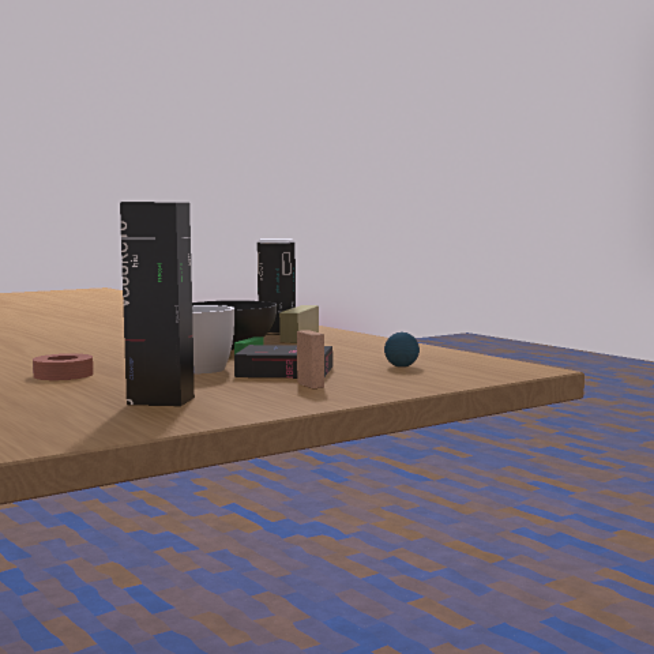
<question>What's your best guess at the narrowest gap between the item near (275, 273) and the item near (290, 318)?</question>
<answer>0.6 cm</answer>
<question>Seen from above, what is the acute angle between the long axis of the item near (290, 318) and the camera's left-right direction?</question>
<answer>75°</answer>
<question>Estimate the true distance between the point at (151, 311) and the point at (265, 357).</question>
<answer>17.7 cm</answer>
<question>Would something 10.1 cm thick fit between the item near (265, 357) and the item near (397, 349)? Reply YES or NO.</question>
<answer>NO</answer>
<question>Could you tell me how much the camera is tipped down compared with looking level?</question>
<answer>7°</answer>
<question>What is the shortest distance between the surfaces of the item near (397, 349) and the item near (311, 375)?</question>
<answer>11.5 cm</answer>
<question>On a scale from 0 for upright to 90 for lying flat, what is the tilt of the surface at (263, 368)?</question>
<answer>0°</answer>
